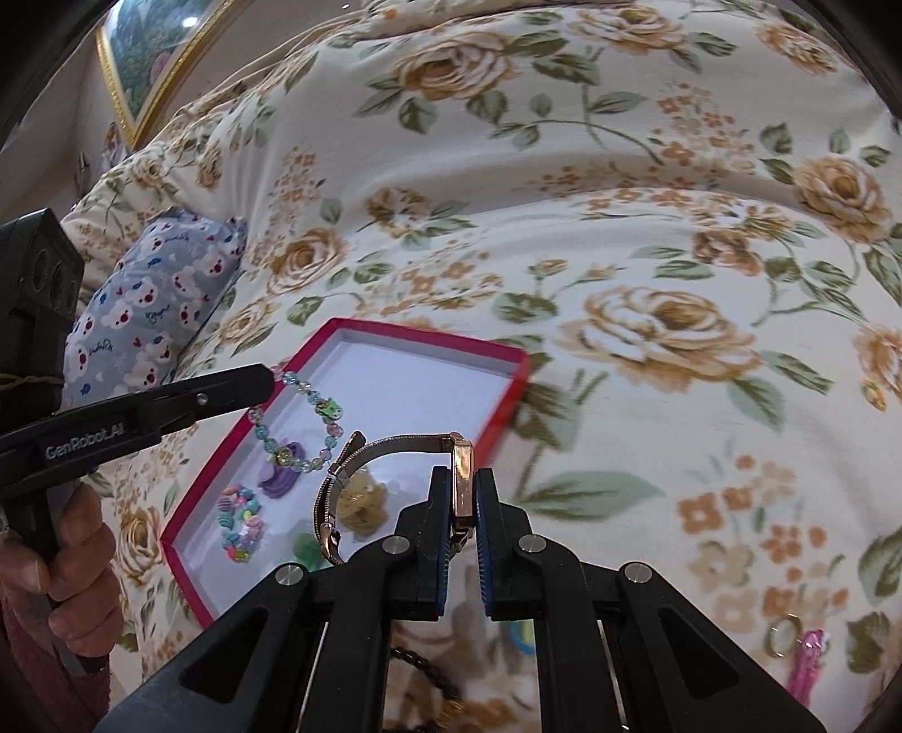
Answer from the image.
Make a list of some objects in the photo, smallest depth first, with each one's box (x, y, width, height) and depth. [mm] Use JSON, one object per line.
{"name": "pastel beaded bracelet", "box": [216, 485, 48, 78], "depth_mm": 233}
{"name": "purple hair clip", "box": [258, 442, 47, 57], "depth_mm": 238}
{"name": "white tray with red rim", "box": [161, 319, 367, 307], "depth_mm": 290}

